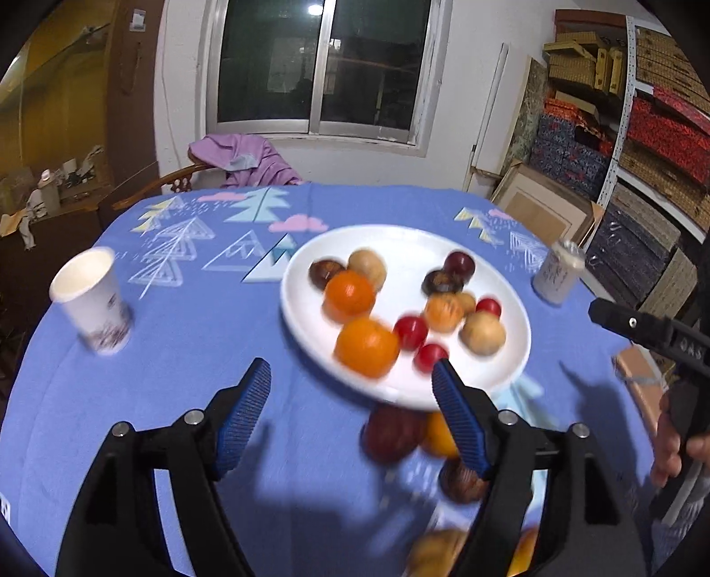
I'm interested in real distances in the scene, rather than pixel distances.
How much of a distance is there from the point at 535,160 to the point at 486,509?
1779mm

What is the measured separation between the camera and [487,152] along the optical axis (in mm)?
1295

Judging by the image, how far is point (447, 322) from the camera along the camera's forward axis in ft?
0.800

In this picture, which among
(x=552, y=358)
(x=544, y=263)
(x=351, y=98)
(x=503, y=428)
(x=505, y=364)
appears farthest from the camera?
(x=351, y=98)

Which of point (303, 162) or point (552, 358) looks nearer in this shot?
point (552, 358)

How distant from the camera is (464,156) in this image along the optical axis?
1330 mm

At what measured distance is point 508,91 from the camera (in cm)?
103.4

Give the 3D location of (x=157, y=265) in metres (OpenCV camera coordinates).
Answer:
(-0.258, -0.031, 0.291)

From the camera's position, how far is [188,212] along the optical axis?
401mm

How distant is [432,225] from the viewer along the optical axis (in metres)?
0.468

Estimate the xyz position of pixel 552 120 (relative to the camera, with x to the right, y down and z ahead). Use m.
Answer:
(1.125, -0.961, 1.038)

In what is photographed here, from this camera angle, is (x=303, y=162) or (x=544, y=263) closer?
(x=544, y=263)

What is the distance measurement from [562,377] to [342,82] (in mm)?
1449

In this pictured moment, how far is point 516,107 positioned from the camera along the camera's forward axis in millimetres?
1097

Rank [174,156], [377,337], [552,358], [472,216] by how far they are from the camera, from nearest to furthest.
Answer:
[377,337], [552,358], [472,216], [174,156]

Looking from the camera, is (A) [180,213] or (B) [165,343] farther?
(A) [180,213]

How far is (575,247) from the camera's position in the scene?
31.1 centimetres

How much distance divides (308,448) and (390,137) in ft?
4.909

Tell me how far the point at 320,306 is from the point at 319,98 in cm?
128.4

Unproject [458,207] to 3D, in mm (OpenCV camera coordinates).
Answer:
(228, -178, 556)

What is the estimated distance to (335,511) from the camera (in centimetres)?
13.3

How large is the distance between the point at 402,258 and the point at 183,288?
0.886ft

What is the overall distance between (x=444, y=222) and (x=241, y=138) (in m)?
0.843
